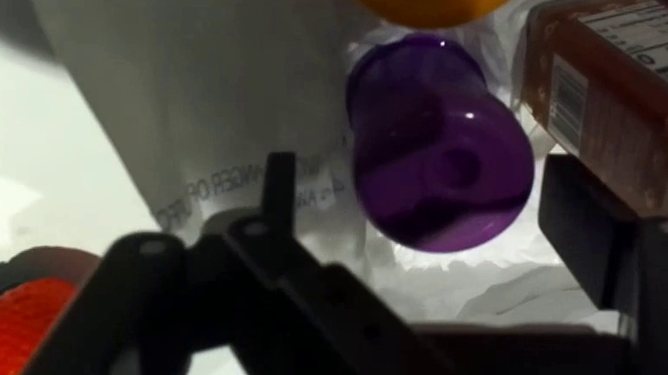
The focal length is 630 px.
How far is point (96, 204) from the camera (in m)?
0.21
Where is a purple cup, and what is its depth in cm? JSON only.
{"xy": [443, 153], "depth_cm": 15.2}
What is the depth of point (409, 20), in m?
0.13
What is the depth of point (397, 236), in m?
0.16
